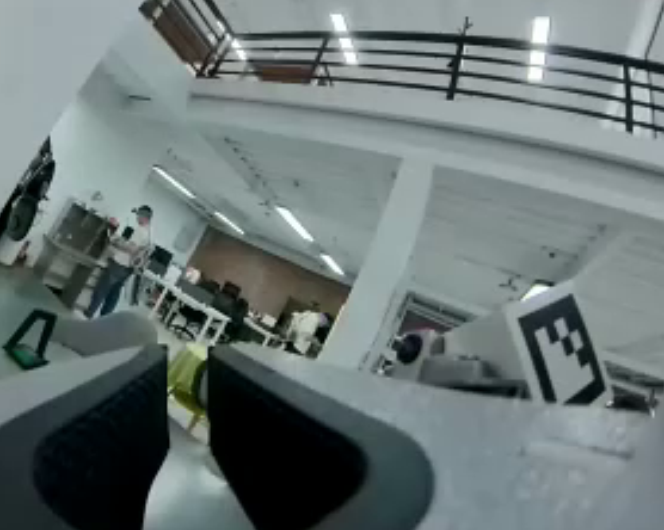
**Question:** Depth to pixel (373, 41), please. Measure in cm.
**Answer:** About 345.9 cm from the camera.

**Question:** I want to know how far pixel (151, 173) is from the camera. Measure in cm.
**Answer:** The camera is 453.8 cm from pixel (151, 173).

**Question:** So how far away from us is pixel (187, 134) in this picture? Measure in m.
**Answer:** Around 4.124 m.

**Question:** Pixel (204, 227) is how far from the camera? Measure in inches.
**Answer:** Depth: 213.3 in.

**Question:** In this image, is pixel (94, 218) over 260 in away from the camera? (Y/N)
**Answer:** N.

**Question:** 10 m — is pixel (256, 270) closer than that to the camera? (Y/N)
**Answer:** Y.

